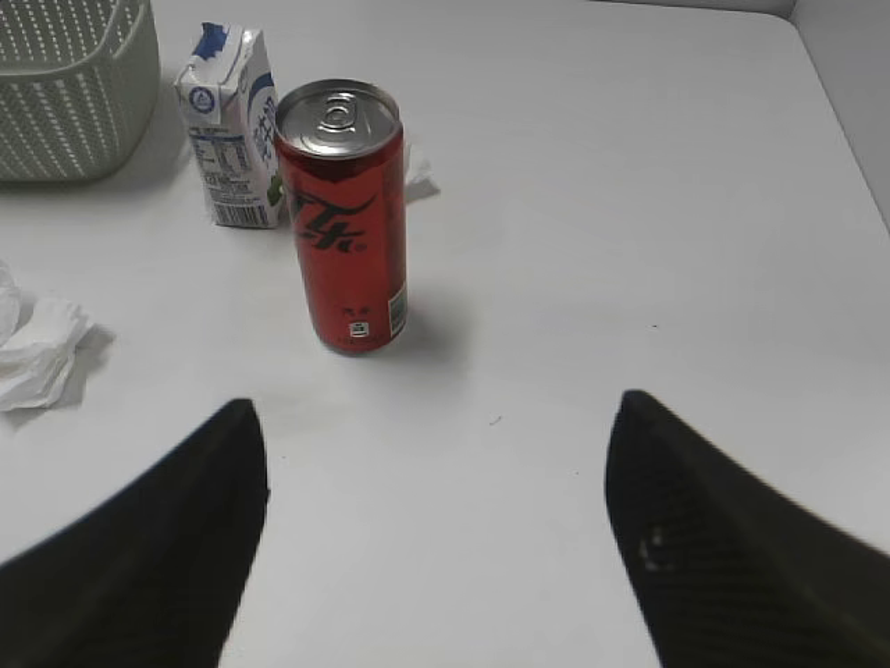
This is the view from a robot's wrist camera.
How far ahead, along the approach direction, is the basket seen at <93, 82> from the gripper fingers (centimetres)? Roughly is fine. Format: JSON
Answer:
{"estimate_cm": 30}
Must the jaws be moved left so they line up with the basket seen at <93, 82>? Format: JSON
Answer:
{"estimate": true}
